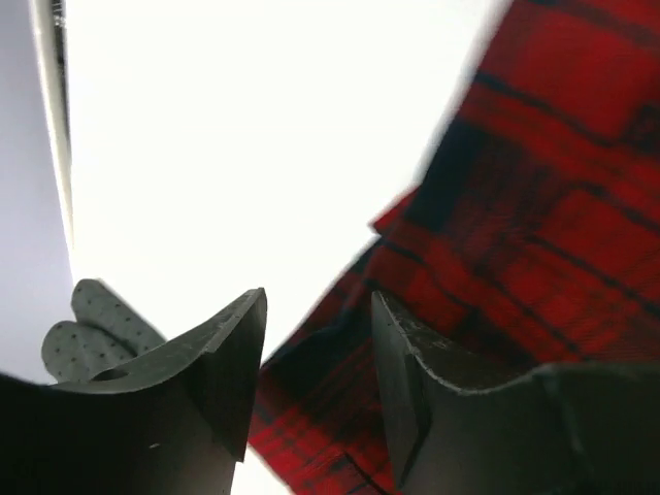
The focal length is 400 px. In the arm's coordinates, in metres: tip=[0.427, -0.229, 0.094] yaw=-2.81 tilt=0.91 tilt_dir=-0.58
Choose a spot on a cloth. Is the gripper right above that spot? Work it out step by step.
Cloth: at (521, 250)
Spot straight below the gripper: (403, 263)
Error right in the picture ≈ 0.059 m
Error up in the picture ≈ 0.018 m
Picture right, in the arm's axes = (cos(yaw), sin(yaw)) = (cos(-2.81), sin(-2.81)) = (-0.946, -0.326)
Picture up, in the arm's axes = (-sin(yaw), cos(yaw)) = (0.326, -0.946)
Move = error right × picture right + error up × picture up = 0.059 × (-0.946, -0.326) + 0.018 × (0.326, -0.946) = (-0.050, -0.036) m
Goal = tip + move = (0.427, -0.229) + (-0.050, -0.036) = (0.377, -0.265) m
Length of the move = √((-0.050)² + (-0.036)²) = 0.062 m
Lined up (within 0.02 m)? 0.062 ≥ 0.02, so no
